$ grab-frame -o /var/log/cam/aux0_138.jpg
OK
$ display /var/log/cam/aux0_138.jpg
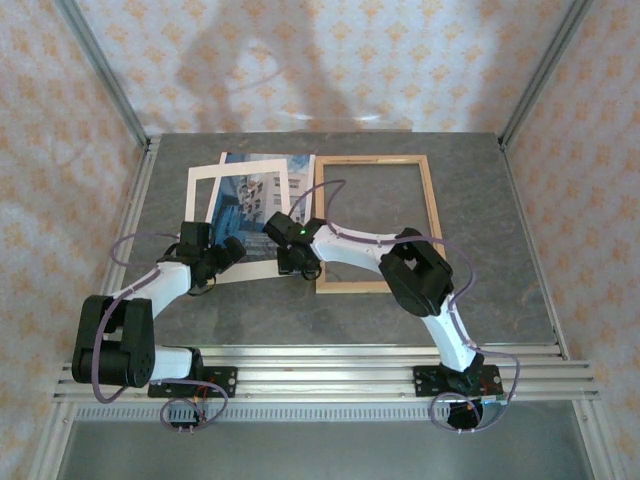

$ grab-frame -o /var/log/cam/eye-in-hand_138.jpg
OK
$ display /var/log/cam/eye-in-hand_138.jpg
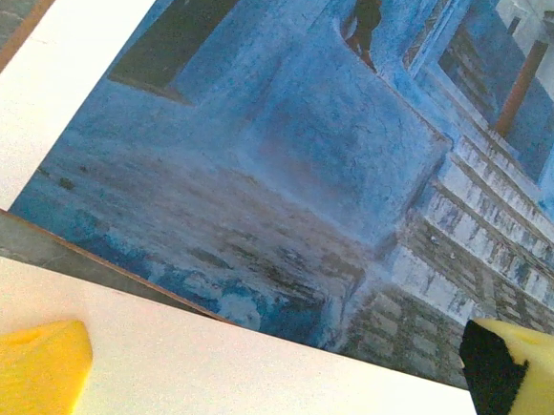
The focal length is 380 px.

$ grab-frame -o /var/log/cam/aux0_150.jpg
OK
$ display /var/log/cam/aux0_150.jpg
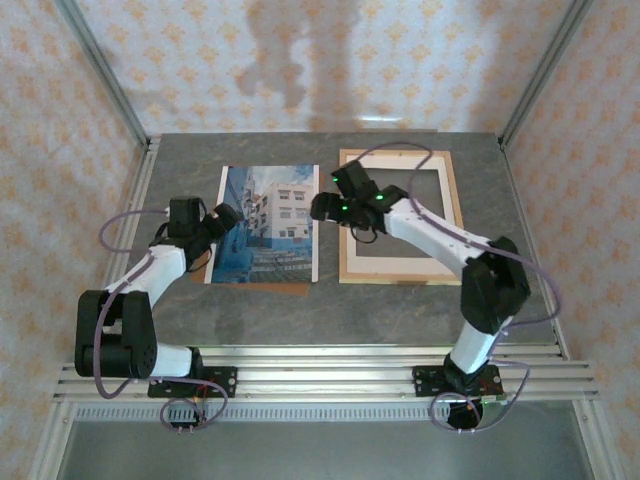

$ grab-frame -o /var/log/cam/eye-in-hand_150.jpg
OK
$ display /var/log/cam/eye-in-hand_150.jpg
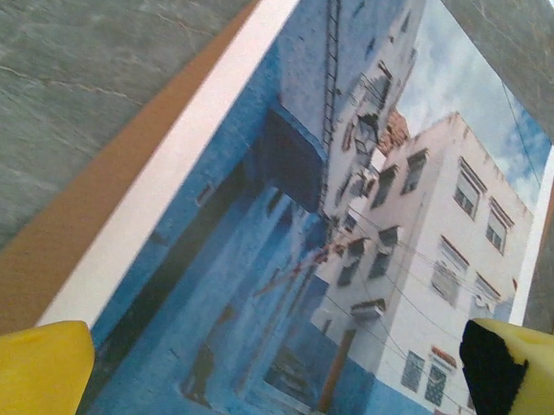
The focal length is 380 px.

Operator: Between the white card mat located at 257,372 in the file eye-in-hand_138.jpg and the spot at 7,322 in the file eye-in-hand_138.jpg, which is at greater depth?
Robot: the white card mat located at 257,372 in the file eye-in-hand_138.jpg
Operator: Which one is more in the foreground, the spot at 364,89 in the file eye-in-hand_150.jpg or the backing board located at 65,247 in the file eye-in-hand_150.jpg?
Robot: the backing board located at 65,247 in the file eye-in-hand_150.jpg
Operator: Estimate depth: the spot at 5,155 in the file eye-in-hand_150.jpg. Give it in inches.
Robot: about 5 in
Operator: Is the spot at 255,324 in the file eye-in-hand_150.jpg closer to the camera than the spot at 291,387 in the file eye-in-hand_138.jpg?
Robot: nope
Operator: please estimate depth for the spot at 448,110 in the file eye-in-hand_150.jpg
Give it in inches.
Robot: about 11 in
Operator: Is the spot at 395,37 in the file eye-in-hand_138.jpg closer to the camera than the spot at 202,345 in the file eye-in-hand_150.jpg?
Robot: yep
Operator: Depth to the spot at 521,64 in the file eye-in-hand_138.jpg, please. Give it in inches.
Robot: about 6 in
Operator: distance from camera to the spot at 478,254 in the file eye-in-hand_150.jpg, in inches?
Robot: about 11 in
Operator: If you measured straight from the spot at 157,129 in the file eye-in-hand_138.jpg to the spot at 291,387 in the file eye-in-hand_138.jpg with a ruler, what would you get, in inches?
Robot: about 3 in
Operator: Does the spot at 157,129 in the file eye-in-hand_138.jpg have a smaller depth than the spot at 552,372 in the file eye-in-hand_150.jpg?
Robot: nope
